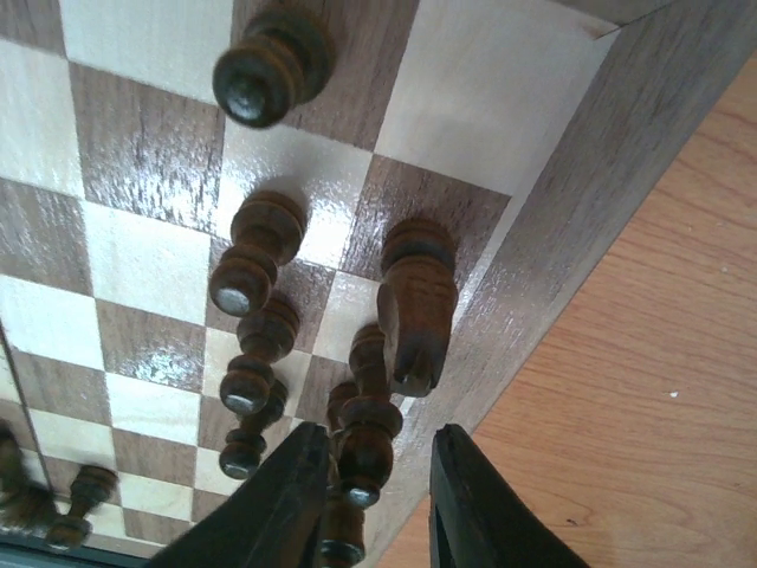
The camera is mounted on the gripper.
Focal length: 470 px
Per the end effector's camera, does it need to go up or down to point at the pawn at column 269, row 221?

up

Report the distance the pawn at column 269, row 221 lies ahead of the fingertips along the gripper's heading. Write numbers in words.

two centimetres

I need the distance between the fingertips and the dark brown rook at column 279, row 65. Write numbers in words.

seven centimetres

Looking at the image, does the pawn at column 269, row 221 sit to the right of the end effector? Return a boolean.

false

